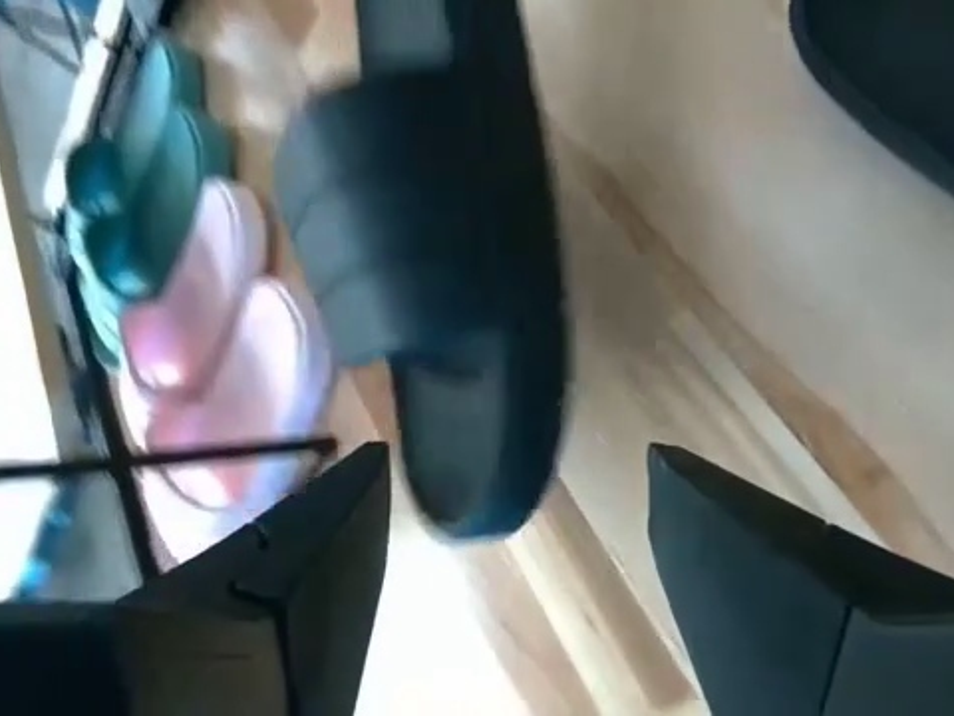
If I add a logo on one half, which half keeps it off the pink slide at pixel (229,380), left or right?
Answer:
right
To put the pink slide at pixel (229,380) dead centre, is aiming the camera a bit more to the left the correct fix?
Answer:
yes
